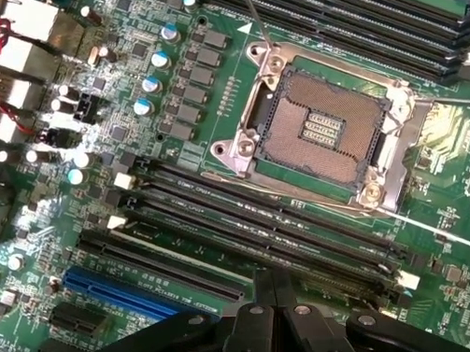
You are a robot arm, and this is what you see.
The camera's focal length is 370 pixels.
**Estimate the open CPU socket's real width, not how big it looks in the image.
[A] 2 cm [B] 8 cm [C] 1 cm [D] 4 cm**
B

